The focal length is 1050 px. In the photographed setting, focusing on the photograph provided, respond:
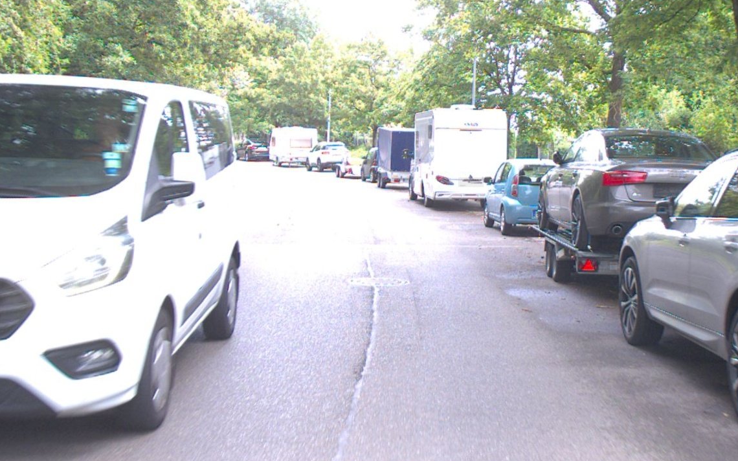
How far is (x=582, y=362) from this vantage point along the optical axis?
8.02 metres

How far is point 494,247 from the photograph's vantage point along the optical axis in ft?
60.6

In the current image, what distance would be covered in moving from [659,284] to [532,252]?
29.8 ft

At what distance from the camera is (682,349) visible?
8547 millimetres

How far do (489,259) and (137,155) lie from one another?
30.5ft

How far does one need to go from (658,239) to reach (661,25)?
11.0 m

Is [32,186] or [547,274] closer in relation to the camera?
[32,186]

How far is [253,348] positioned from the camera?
8.63 metres

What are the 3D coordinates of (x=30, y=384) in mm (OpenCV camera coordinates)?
(-1784, 774, 5794)

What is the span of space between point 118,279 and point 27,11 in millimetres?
13209

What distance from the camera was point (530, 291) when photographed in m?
12.3

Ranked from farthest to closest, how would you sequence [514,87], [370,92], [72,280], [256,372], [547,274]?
1. [370,92]
2. [514,87]
3. [547,274]
4. [256,372]
5. [72,280]

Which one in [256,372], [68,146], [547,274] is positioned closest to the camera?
[256,372]

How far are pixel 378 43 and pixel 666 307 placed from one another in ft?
183

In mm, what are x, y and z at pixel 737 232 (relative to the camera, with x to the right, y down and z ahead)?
(2362, 17, 6555)

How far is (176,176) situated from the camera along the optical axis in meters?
6.54

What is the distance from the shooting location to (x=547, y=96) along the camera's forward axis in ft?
129

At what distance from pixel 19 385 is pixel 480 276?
8.71 meters

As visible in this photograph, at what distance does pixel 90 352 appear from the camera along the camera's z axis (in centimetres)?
577

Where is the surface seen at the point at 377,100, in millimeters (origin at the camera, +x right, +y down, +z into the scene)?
(481, -6849, 57806)

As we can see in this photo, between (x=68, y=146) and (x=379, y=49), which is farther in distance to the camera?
(x=379, y=49)

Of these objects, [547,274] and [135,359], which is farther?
[547,274]

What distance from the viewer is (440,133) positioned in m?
29.8
